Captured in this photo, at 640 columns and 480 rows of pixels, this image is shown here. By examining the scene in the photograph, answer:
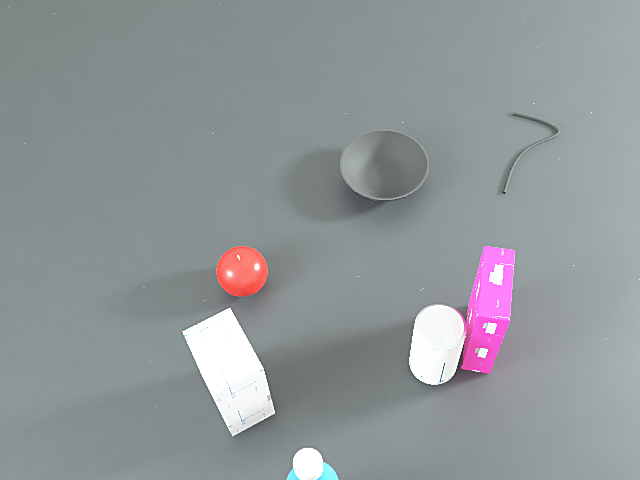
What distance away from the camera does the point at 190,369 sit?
108.4 centimetres

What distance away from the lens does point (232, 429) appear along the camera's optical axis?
101.0 cm

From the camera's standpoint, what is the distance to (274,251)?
46.56 inches

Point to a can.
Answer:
(437, 343)

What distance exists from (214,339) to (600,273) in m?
0.589

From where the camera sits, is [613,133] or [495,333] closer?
[495,333]

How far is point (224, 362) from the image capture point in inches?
36.08

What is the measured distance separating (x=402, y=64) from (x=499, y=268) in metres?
0.556

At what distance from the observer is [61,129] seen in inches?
52.47

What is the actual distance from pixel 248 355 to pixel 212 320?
6.7 centimetres

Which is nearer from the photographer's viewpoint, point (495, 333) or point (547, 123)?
point (495, 333)

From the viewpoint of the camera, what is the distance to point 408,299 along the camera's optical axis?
1129mm

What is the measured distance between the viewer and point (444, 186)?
1.235 metres

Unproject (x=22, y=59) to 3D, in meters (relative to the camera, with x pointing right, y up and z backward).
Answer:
(-0.556, 0.337, -1.429)

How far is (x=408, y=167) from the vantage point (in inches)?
49.10

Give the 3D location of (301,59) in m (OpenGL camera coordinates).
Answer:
(-0.034, 0.331, -1.400)

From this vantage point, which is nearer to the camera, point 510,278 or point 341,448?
point 510,278

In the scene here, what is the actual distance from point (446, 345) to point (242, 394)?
10.25 inches
